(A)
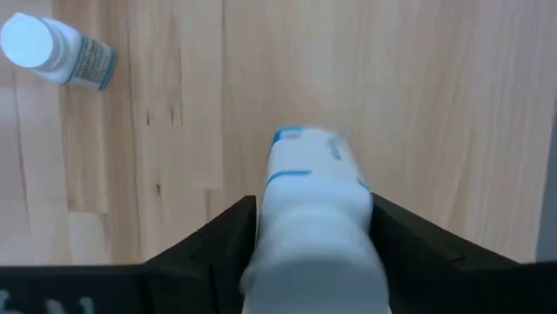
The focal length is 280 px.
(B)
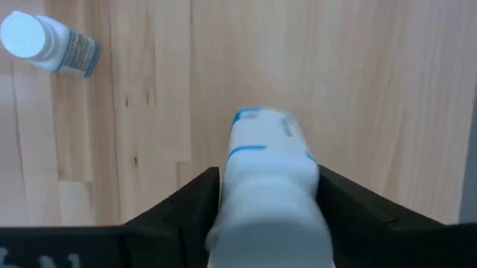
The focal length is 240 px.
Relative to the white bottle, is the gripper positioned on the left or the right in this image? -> right
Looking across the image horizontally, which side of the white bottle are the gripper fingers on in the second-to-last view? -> right
